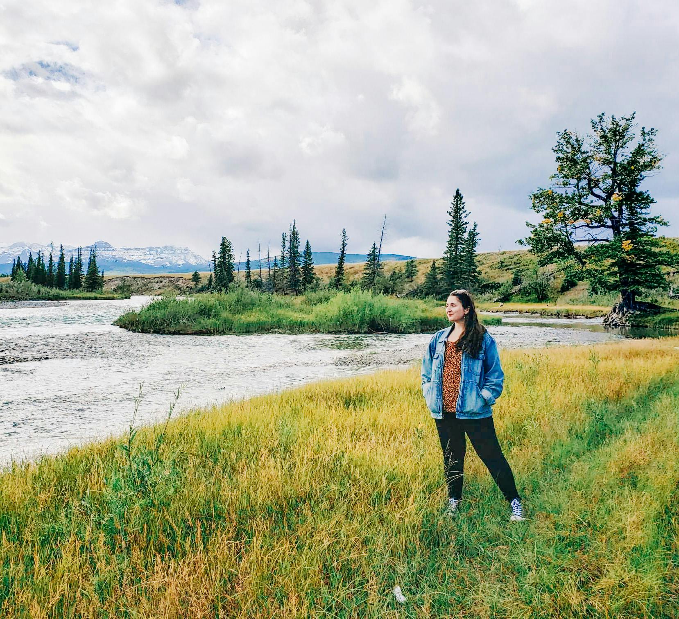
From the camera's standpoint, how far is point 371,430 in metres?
4.93

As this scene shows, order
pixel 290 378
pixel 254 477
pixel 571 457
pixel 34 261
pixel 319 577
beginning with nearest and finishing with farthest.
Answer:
pixel 319 577, pixel 254 477, pixel 571 457, pixel 290 378, pixel 34 261

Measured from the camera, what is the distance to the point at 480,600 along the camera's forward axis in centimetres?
228

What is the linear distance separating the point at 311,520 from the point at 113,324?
23.3 meters

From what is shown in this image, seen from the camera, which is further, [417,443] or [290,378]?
[290,378]

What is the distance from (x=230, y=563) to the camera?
7.89 feet

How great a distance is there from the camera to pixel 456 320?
10.8 feet

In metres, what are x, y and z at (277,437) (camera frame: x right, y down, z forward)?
(-0.73, 1.48, 4.45)

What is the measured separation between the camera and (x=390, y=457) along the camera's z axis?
13.0 feet

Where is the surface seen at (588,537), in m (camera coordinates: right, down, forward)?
(1.82, 1.67, 2.79)

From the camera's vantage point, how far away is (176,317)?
21.2 metres

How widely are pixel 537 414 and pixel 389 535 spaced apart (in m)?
3.71

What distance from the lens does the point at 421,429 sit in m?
4.68

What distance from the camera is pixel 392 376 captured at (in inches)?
346

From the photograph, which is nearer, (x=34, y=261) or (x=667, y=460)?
(x=667, y=460)

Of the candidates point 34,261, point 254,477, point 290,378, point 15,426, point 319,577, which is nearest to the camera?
point 319,577

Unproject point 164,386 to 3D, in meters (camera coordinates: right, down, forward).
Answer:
(-3.99, 1.76, 8.73)

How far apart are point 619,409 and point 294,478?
18.4ft

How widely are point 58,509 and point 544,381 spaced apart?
25.9ft

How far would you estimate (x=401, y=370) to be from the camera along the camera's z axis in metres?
10.2

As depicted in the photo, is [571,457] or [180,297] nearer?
[571,457]

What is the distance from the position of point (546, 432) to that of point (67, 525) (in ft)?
16.8

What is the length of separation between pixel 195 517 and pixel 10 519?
134 cm
